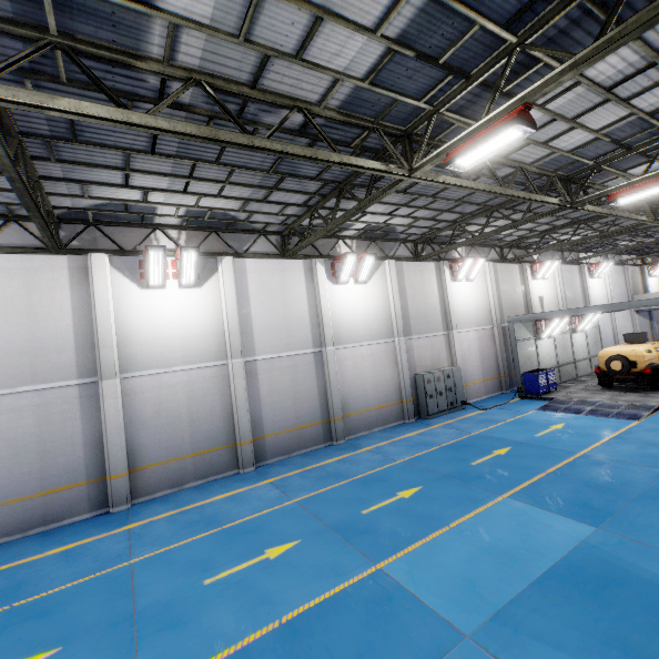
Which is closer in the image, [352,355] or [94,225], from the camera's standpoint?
[94,225]

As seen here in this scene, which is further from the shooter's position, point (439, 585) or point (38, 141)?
point (38, 141)

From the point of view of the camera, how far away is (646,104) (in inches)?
329

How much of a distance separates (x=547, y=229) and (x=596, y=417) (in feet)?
35.3

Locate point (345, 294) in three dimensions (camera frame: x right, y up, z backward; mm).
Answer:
(759, 1617, -16222)

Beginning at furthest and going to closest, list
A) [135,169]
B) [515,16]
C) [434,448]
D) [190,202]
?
[434,448], [190,202], [135,169], [515,16]

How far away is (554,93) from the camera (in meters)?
7.57

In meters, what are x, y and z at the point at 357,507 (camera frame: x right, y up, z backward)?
(0.75, -4.63, -9.32)

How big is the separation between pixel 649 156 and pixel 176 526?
18.2 metres

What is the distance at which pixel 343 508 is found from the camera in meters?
9.36

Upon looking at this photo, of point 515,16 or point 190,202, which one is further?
point 190,202

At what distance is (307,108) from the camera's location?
6963 millimetres

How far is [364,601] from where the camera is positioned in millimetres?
6007

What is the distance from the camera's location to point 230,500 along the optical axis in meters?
10.8

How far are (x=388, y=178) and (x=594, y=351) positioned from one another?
21.3 meters

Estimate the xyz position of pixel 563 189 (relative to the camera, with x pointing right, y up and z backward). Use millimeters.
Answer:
(8045, 4837, -11910)

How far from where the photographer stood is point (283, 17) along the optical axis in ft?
16.9

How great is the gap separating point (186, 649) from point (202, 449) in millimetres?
7486

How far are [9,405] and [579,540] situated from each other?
1436 centimetres

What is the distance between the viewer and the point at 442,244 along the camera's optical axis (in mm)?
19779

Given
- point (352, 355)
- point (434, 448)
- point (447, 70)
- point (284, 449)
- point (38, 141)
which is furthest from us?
point (352, 355)

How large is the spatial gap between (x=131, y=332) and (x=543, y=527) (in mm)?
12529

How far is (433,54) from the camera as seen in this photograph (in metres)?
6.13
